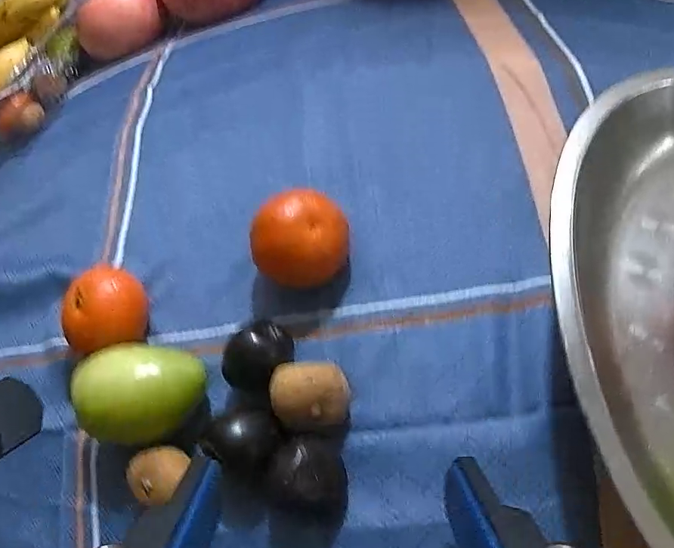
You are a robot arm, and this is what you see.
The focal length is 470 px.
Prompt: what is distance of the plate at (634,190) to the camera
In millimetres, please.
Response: 165

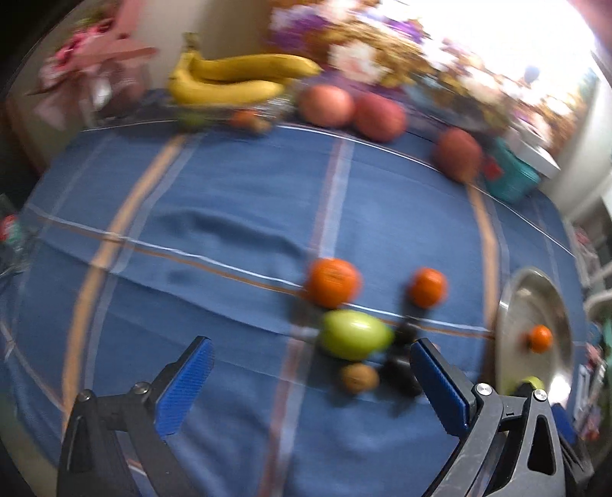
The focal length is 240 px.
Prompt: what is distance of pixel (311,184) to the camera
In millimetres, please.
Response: 244

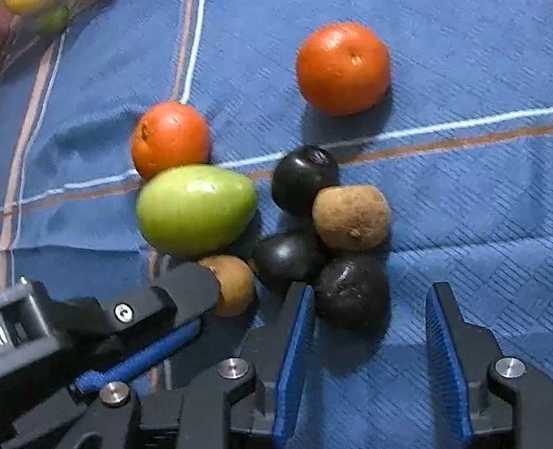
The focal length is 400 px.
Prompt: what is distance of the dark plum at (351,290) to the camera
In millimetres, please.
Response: 124

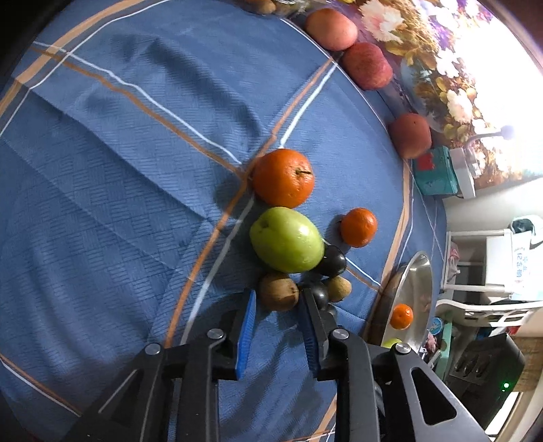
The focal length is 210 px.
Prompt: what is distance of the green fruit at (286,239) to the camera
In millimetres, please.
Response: 113

